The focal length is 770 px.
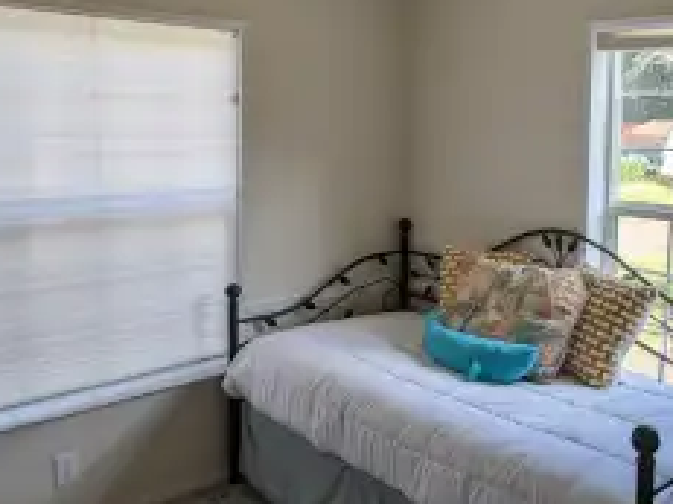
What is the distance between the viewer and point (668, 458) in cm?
193

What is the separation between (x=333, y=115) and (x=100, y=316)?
1.23m

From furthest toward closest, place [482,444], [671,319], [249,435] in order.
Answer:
1. [249,435]
2. [671,319]
3. [482,444]

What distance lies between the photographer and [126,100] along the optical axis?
9.40 feet

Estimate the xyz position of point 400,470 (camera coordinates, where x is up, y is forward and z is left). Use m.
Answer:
(-0.63, 2.32, -0.20)

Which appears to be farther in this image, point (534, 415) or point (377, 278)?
point (377, 278)

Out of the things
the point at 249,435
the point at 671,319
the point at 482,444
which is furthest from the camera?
the point at 249,435

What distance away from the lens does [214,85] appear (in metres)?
3.05

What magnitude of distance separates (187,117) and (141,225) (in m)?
0.44

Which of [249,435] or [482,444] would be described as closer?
[482,444]

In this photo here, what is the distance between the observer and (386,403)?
2448mm

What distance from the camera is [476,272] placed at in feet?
9.40

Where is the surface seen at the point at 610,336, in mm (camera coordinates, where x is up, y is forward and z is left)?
(-283, 2520, -930)

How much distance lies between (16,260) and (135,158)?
1.69ft

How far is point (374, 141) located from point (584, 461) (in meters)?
1.95

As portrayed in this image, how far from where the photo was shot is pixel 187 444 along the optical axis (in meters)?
3.24

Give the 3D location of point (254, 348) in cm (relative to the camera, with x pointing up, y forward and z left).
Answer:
(-35, 304, 28)

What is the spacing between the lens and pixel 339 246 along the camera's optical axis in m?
3.51

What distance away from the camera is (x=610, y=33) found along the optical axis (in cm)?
266

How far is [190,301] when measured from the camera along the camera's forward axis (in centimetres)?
316

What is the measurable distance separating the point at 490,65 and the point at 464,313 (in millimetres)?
1080

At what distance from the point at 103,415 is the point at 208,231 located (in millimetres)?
755

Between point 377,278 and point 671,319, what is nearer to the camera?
point 671,319
